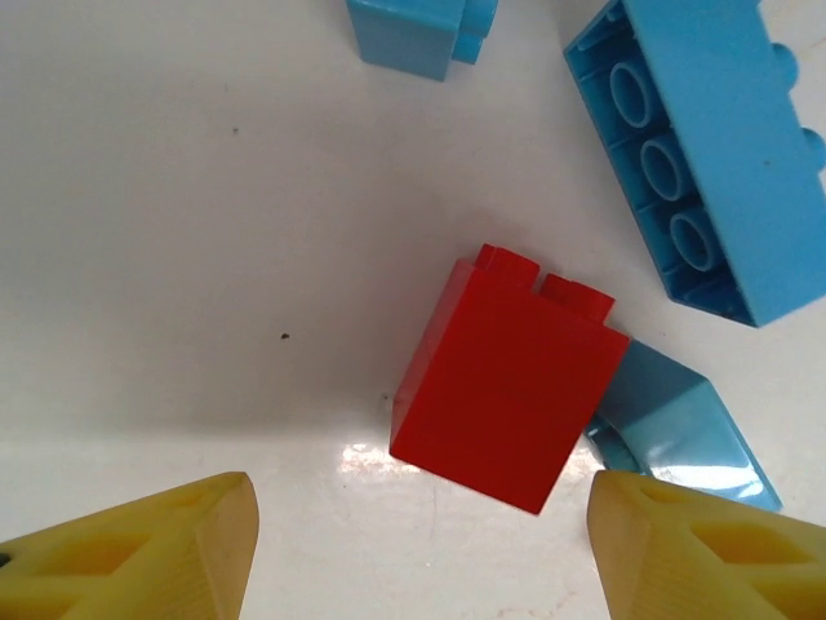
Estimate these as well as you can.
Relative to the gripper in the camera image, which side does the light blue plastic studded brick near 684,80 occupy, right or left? right
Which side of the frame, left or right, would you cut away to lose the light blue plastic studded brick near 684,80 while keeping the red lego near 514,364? right
